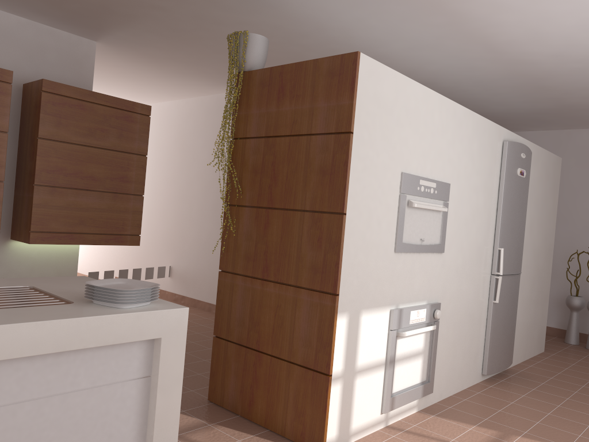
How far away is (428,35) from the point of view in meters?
3.55

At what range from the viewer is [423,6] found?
308cm

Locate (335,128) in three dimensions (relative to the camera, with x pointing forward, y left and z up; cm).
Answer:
(256, -21, 47)

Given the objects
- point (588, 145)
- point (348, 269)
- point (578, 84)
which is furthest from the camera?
point (588, 145)

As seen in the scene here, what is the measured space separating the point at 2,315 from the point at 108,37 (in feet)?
10.8

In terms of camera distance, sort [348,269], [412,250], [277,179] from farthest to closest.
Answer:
[412,250], [277,179], [348,269]

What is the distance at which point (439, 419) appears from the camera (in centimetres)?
313

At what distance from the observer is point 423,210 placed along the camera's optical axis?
309cm

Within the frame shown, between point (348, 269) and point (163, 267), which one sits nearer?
point (348, 269)

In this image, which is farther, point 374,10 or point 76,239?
point 76,239

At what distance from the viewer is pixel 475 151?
3619 mm

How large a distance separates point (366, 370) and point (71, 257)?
9.17 feet

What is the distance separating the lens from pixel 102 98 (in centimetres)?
402

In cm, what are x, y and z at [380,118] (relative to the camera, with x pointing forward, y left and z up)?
(268, -45, 54)

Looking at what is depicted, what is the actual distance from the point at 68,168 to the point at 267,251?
196 cm

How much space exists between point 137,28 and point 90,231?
1617mm

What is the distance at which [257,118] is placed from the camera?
294cm

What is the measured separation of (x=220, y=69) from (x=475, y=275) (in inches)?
116

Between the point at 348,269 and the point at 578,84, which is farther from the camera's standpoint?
the point at 578,84

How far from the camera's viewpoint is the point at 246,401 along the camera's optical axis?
2887 mm

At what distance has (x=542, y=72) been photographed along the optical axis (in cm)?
413

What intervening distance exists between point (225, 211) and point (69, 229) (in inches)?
62.6

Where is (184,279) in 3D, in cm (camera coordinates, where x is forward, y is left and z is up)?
(614, 133, -70)
